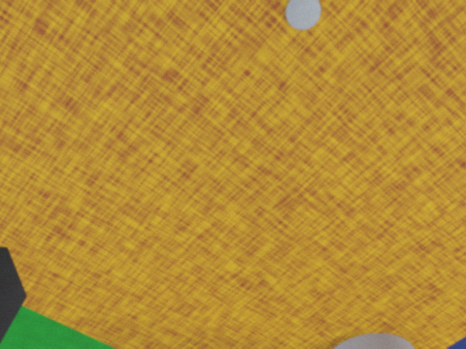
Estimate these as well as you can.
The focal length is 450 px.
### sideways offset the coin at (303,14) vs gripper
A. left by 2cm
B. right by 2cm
B

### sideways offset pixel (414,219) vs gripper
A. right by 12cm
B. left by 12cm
A

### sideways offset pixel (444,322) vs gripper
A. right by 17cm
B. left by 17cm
A

